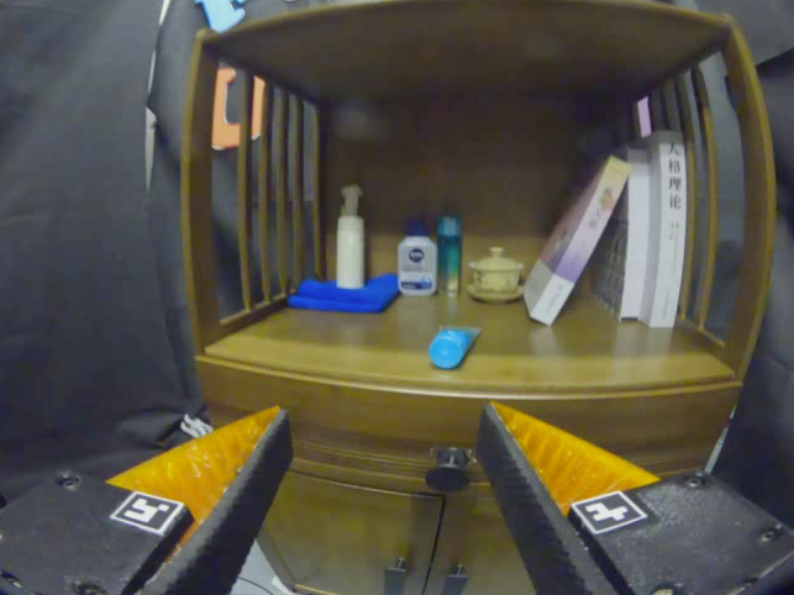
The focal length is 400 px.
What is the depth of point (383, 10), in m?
0.31
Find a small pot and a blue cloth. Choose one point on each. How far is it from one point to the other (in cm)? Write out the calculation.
Small pot: at (497, 270), depth ≈ 55.6 cm
Blue cloth: at (315, 295), depth ≈ 55.9 cm
Offset across the image ≈ 26.3 cm
Depth offset = 55.9 - 55.6 = 0.3 cm
Straight-line distance = √(offset across the image² + depth offset²) = √(26.3² + 0.3²) = 26.3 cm
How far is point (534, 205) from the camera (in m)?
0.61
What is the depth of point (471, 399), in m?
0.30
